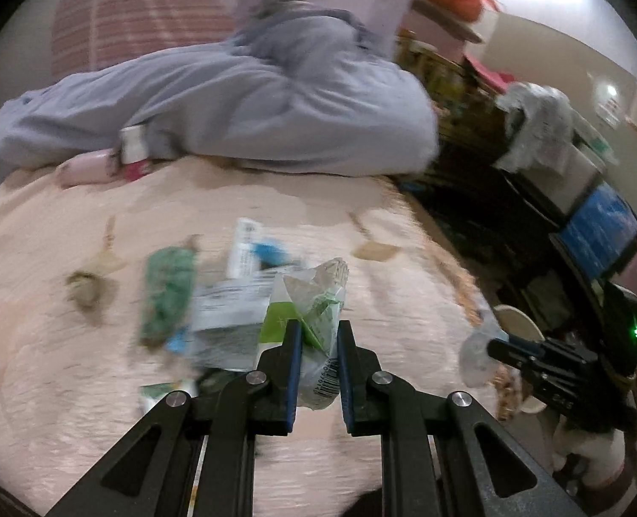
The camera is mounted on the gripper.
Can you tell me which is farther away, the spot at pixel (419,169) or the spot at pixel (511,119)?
The spot at pixel (511,119)
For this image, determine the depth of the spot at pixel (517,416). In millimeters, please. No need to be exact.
233 millimetres
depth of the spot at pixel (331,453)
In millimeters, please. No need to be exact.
180 millimetres
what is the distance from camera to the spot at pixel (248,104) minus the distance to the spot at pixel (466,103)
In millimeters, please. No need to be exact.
-560 millimetres
